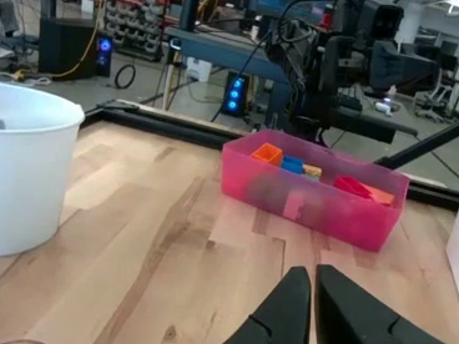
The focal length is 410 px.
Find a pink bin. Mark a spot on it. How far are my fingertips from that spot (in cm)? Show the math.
Where the fingertips would meet: at (314, 281), depth ≈ 11.0 cm
Pink bin: at (343, 215), depth ≈ 52.3 cm
Forward = object depth − fingertip depth = 52.3 − 11.0 = 41.3 cm
Right of the fingertips ≈ 7.6 cm
Down from the fingertips ≈ -1.4 cm
Total distance = √(forward² + right² + down²) = √(41.3² + 7.6² + (-1.4)²) = 42.0 cm
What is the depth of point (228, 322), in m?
0.34
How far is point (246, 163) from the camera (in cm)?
54.1
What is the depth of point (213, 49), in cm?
117.2
